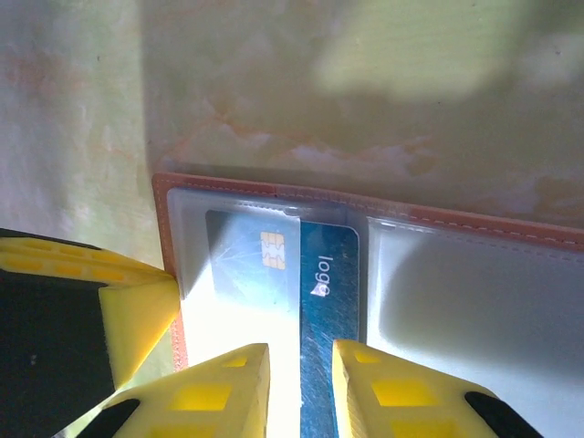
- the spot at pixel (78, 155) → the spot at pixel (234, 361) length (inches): 6.0
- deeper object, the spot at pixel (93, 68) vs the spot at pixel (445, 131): spot at pixel (93, 68)
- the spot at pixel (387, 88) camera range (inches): 3.5
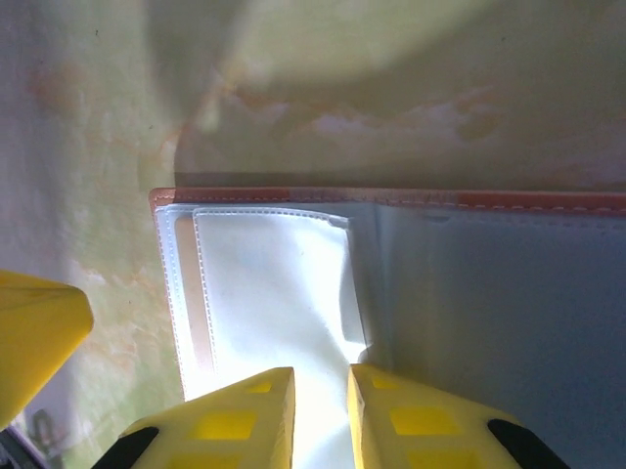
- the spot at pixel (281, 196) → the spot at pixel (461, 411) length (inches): 2.6
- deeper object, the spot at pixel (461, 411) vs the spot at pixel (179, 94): spot at pixel (179, 94)
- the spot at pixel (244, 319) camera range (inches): 4.7
